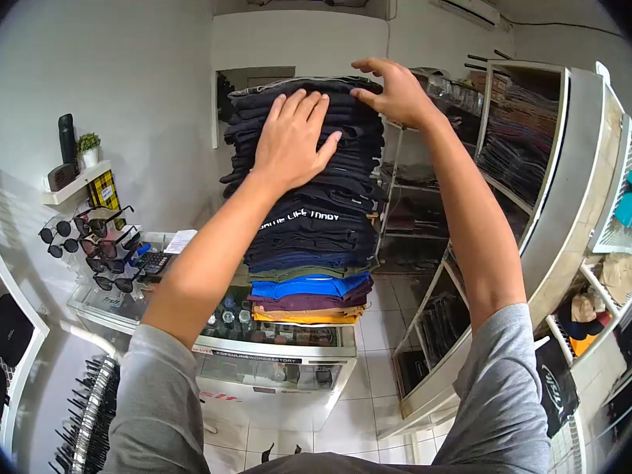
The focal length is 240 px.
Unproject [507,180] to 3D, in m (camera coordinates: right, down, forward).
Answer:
(0.660, -0.192, 0.627)

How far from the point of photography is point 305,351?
0.54 m

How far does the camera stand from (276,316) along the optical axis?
0.57m

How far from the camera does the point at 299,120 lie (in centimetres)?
29.8

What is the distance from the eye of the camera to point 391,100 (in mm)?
294

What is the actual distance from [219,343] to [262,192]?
0.43 metres

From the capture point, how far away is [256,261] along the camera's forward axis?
0.47 metres

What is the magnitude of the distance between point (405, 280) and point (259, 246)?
2206 mm

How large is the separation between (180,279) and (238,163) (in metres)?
0.24

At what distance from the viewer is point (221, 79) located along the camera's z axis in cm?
171.4

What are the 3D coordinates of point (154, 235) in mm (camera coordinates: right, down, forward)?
(-687, -6, 871)

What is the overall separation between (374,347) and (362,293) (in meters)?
1.39

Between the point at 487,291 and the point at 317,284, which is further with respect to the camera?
the point at 317,284

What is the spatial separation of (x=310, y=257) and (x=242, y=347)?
0.28m

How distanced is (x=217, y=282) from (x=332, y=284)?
311 millimetres

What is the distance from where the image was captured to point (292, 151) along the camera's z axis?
30.2cm

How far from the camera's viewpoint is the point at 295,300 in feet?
1.72

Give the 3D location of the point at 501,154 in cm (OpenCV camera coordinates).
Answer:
(68.6, -30.2, 66.6)

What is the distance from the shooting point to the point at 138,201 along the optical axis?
99.1 centimetres
